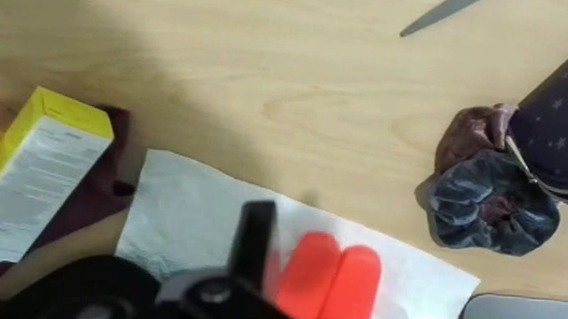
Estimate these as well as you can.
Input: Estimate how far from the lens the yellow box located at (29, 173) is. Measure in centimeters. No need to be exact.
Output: 47
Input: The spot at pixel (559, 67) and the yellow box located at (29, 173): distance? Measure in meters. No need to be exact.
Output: 0.37
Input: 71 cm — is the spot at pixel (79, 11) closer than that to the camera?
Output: yes
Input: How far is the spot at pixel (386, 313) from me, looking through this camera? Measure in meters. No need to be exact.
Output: 0.55
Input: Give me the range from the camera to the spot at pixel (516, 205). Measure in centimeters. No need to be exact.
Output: 49
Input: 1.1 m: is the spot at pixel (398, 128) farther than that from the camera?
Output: no
